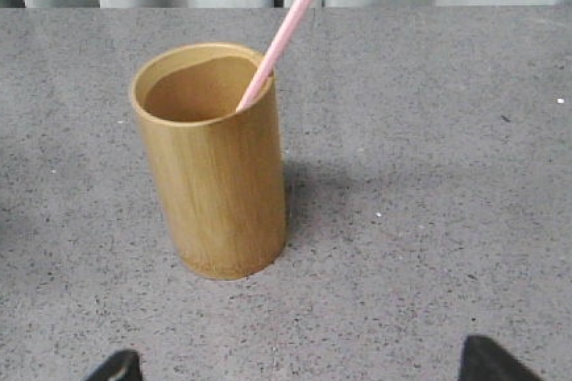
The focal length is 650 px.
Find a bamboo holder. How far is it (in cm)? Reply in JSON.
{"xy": [214, 156], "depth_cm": 34.7}
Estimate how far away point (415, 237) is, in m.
0.448
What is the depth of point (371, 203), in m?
0.472
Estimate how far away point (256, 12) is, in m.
0.680
